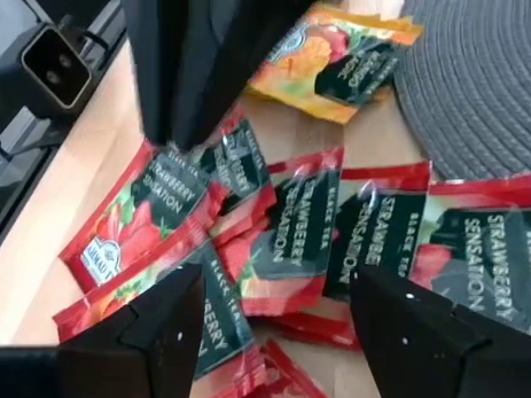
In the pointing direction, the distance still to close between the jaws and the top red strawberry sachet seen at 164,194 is 5.7 centimetres.
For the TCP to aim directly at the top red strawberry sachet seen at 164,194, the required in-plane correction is 4.5 centimetres left and 0.5 centimetres up.
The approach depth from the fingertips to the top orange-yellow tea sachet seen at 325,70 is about 9.7 centimetres.
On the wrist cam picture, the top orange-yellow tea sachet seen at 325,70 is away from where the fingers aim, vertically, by 5.5 centimetres up.
